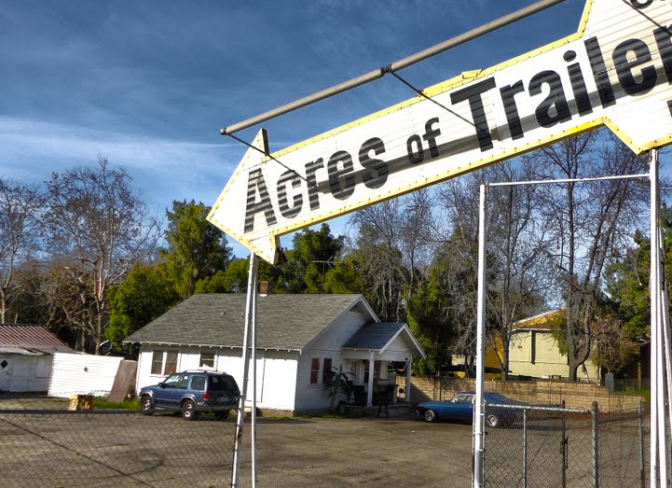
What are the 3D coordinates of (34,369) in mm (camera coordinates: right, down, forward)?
(-14858, 6235, 34678)

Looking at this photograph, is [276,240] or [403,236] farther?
[403,236]

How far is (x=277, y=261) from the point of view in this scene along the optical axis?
29.3 ft

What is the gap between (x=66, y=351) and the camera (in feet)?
122

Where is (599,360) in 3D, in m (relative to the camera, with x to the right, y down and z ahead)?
(17.52, 7.74, 44.04)

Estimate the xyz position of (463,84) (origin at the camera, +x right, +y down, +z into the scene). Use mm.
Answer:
(1323, -1648, 6948)

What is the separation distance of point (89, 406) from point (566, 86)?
2237 cm

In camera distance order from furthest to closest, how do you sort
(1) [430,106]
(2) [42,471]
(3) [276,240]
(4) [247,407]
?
(4) [247,407] > (2) [42,471] > (3) [276,240] > (1) [430,106]

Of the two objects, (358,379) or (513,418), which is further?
(358,379)

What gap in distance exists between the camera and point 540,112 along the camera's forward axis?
252 inches

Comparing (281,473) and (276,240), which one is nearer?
(276,240)

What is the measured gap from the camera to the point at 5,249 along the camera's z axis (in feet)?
156

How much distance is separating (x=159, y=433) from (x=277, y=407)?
902 centimetres

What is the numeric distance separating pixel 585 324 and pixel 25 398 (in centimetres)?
2634

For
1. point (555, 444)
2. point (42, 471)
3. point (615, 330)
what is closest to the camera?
point (42, 471)

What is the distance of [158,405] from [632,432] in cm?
1519

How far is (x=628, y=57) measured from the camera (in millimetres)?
5877

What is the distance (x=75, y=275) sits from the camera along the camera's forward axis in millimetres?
43922

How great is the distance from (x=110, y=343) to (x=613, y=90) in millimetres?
40584

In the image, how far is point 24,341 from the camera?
3632 centimetres

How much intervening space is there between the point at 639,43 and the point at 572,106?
776 millimetres

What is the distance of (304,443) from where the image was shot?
16523 millimetres

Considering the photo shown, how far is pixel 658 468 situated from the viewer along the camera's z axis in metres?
5.20
